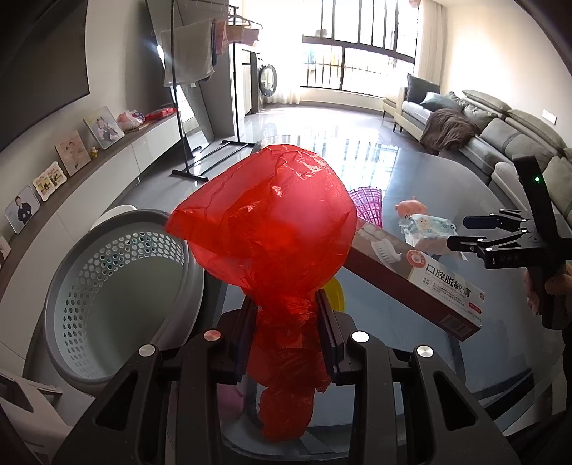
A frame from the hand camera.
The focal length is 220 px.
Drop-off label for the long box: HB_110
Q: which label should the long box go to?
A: The long box should go to HB_110.
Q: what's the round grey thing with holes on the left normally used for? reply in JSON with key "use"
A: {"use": "holding things such as laundry"}
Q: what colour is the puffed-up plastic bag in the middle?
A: The puffed-up plastic bag is red.
Q: what is distance of the puffed red plastic bag seen at x=272, y=229 to the camera
[cm] Number only.
A: 8.6
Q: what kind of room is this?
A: It looks like a living room with a sofa along the right side and a big window at the back.
